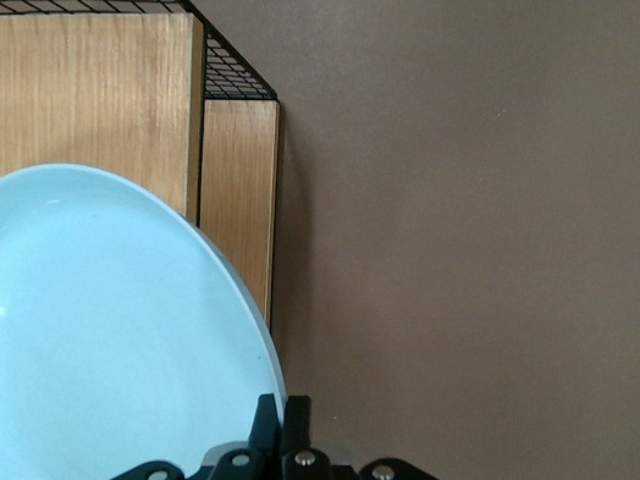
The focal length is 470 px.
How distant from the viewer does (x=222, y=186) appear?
0.340m

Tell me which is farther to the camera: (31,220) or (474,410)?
(474,410)

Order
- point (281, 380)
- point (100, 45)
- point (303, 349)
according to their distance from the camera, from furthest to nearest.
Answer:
point (303, 349)
point (100, 45)
point (281, 380)

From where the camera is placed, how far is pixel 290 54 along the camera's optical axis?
34.7 cm

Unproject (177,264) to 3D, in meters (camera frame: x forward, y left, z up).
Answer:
(0.158, 0.048, -0.008)

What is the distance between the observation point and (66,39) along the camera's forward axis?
0.200 meters

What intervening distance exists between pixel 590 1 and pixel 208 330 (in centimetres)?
32.6

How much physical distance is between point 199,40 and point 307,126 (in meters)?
0.156

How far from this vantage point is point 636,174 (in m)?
0.317

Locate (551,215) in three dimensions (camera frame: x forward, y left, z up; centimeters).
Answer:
(32.7, -16.0, 1.7)

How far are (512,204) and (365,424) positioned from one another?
194 millimetres

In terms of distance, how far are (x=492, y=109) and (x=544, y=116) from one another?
0.034 m

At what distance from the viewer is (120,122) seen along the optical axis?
199mm

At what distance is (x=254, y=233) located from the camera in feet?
1.111

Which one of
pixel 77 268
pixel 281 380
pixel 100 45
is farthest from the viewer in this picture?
pixel 100 45

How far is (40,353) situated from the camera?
18.0cm

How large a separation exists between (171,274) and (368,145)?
0.713 feet

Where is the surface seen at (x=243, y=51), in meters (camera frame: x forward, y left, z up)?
(0.353, 0.057, 0.140)

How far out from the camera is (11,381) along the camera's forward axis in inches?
7.25

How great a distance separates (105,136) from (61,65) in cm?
3.6

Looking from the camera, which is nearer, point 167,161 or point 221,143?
point 167,161

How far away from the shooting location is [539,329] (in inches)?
13.13

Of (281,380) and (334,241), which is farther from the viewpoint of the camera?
(334,241)
